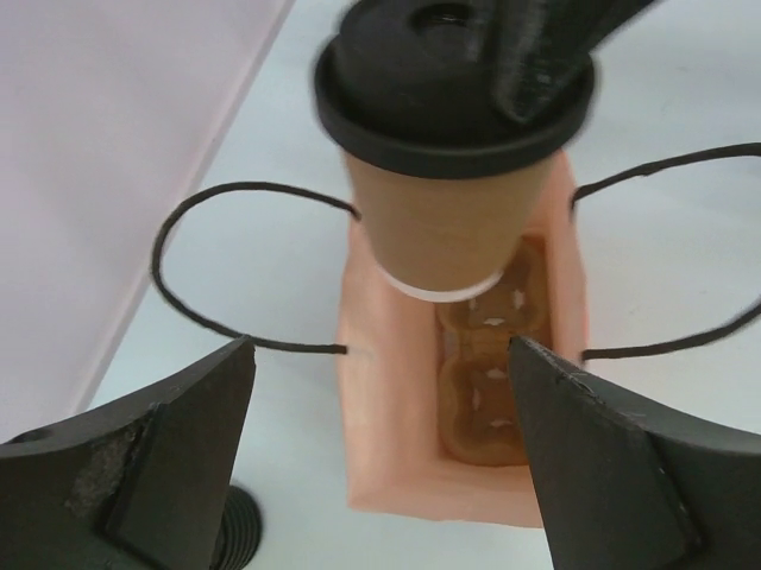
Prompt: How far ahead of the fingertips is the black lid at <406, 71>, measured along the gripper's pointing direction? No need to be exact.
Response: 4 centimeters.

